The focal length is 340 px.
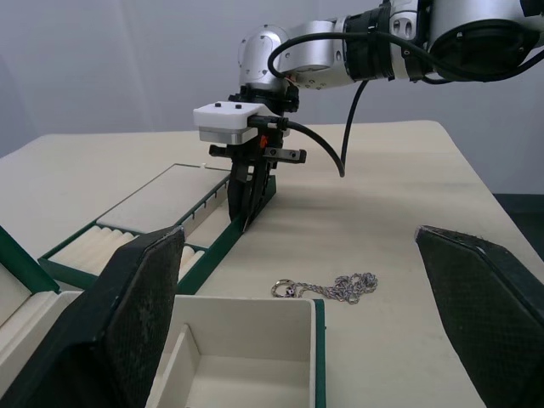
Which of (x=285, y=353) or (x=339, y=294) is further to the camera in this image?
(x=339, y=294)

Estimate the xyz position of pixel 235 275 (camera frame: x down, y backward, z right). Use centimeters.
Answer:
(6.1, -29.1, -3.0)

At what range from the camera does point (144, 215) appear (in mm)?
349

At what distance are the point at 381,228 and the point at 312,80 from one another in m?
0.154

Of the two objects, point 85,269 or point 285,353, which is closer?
point 285,353

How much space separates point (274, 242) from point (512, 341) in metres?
0.264

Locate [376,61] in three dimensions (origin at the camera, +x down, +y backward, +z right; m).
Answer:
(-0.119, -0.271, 0.088)

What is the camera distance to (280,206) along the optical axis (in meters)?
0.379

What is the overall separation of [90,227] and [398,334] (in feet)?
1.000

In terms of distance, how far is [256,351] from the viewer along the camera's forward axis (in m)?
0.204

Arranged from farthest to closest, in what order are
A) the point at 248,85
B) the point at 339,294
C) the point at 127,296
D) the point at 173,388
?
the point at 248,85
the point at 339,294
the point at 173,388
the point at 127,296

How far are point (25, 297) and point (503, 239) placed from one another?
37.1cm

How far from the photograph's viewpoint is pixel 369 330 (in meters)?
0.226

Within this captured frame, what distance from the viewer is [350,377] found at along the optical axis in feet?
0.657

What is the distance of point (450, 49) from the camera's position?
23.3 centimetres

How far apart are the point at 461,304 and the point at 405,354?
0.153 m

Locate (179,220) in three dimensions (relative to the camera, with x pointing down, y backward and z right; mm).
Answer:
(14, -326, -87)

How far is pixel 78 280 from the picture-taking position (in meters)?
0.280

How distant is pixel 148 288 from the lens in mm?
71

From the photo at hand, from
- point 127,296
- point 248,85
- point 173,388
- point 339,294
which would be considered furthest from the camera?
point 248,85

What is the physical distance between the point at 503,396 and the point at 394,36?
0.829 feet

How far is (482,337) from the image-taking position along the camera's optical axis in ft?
0.233
